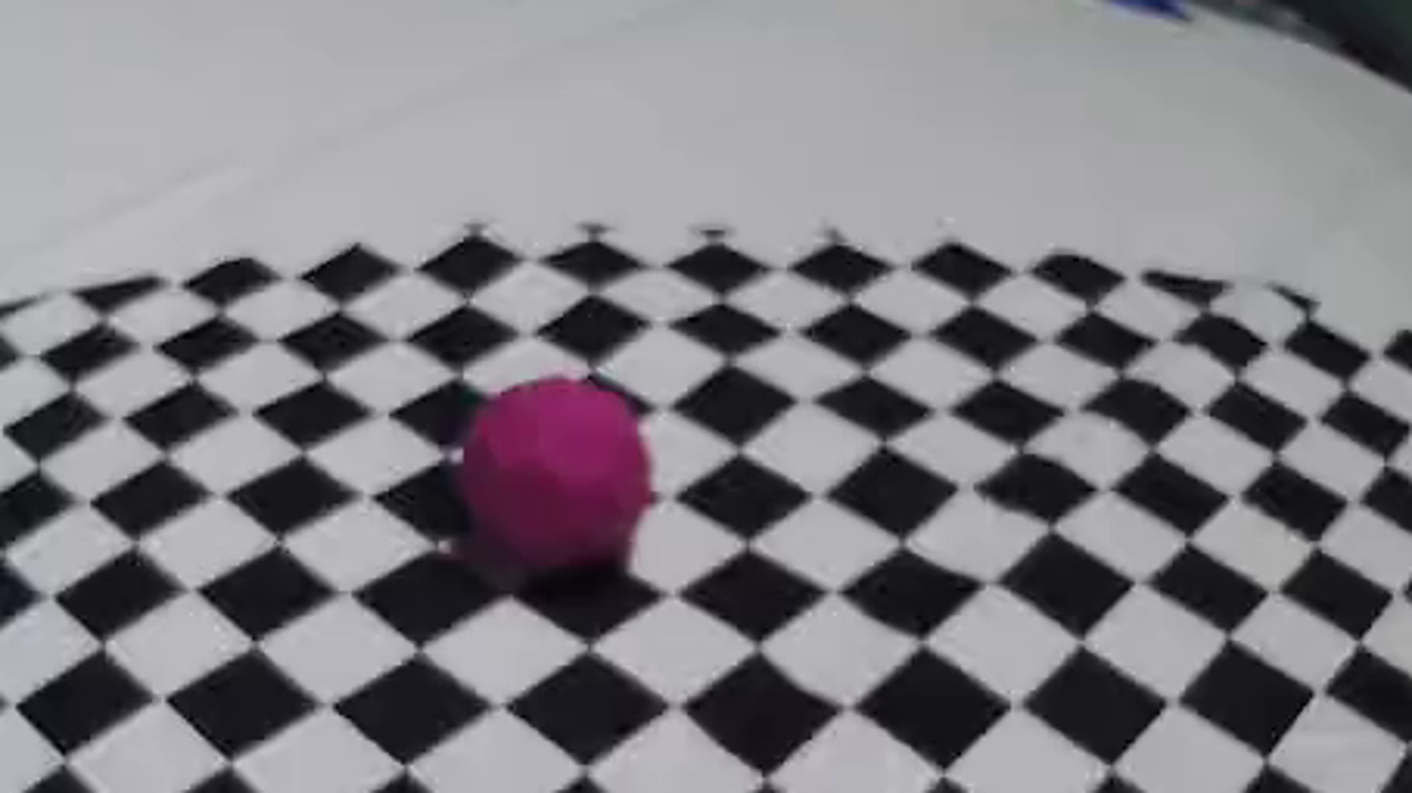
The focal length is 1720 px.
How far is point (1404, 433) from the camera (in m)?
0.338
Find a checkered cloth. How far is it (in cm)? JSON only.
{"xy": [1052, 586], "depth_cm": 29.9}
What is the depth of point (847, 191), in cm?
41.5
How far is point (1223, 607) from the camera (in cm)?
29.6
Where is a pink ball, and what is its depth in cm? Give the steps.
Position in the image: (555, 458)
Endpoints: (461, 490), (648, 460)
Apparent size = √((648 − 461)² + (490 − 460)²) = 189 px
True size ≈ 3.3 cm
Depth = focal length × true size / apparent size = 1720 × 3.3 / 189 = 30.0 cm
